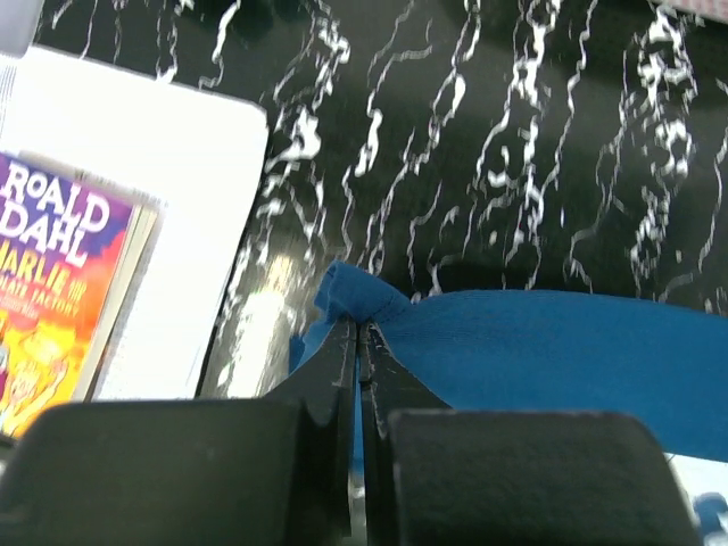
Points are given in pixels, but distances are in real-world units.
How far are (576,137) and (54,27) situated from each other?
43.6 centimetres

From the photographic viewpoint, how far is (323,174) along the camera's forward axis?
36.1cm

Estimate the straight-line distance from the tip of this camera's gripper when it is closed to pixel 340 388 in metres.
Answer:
0.061

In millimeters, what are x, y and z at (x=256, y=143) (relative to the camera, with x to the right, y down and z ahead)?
(-87, -106, 352)

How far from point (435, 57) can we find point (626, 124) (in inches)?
6.55

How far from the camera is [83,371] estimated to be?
1.095ft

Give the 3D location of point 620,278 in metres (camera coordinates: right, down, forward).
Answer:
(0.210, 0.001, 0.364)

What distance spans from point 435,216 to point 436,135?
0.066 metres

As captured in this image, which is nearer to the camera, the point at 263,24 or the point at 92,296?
the point at 92,296

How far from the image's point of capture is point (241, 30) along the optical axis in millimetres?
358

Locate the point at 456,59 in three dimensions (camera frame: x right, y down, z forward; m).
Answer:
(0.074, -0.177, 0.359)

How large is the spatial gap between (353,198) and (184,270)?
149 mm

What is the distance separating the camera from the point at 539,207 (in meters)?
0.362

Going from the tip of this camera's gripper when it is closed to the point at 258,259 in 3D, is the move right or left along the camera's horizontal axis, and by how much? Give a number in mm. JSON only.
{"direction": "left", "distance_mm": 85}

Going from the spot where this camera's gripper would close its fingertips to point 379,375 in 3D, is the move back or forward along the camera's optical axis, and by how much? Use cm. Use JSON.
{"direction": "back", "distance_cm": 5.3}

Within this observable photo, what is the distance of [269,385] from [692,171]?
39.1 cm

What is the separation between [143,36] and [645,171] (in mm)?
426

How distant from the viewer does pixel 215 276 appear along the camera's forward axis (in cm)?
35.8

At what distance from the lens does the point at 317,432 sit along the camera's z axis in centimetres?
4.4

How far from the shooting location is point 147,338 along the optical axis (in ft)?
1.181

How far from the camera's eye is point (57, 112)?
35.5 centimetres

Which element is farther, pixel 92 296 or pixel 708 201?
pixel 708 201

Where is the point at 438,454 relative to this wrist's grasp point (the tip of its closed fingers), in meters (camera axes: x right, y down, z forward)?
(0.007, -0.006, -0.117)

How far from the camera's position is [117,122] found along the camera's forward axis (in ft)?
1.167
